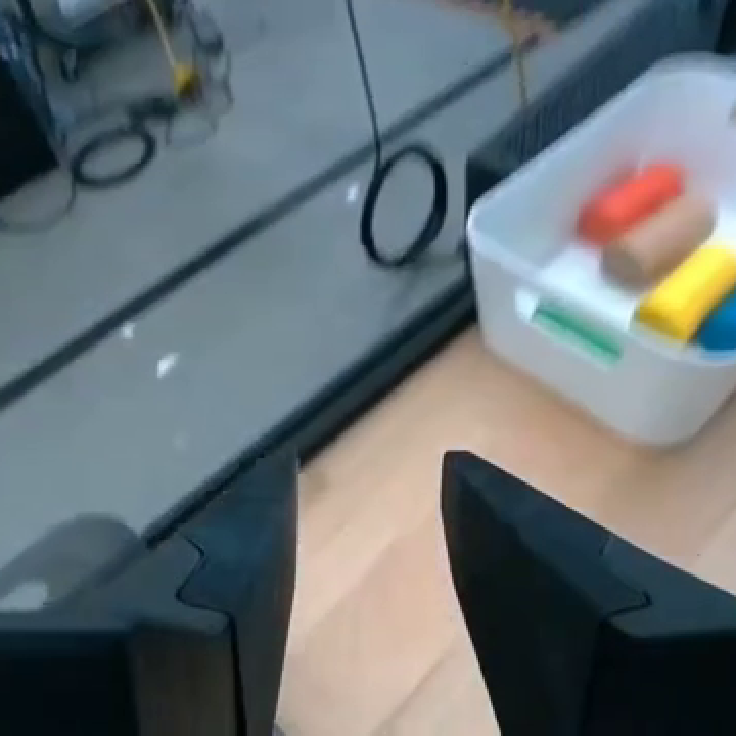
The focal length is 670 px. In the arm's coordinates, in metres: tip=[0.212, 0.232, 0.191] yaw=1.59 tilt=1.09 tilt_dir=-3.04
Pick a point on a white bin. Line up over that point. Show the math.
White bin: at (694, 244)
Going straight down, the gripper lands: below the picture
Error right in the picture ≈ 0.179 m
Error up in the picture ≈ 0.239 m
Picture right, in the arm's axes = (cos(yaw), sin(yaw)) = (cos(1.59), sin(1.59)) = (-0.019, 1.000)
Picture up, in the arm's axes = (-sin(yaw), cos(yaw)) = (-1.000, -0.019)
Move = error right × picture right + error up × picture up = 0.179 × (-0.019, 1.000) + 0.239 × (-1.000, -0.019) = (-0.242, 0.174) m
Target = tip + move = (0.212, 0.232) + (-0.242, 0.174) = (-0.030, 0.406) m
Length of the move = √((-0.242)² + 0.174²) = 0.298 m
Lined up to begin with (within 0.02 m)? 0.298 ≥ 0.02, so no
